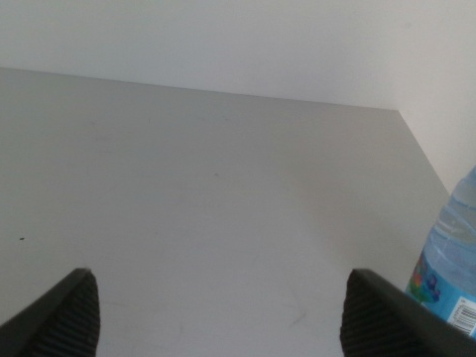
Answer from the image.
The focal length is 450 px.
Relative to the gripper, how far over to the left or right is the bottle @ (463, 282)?
right 13.7 centimetres

What forward distance along the approach axis separates the fingertips from the bottle @ (463, 282)?
11.2 centimetres

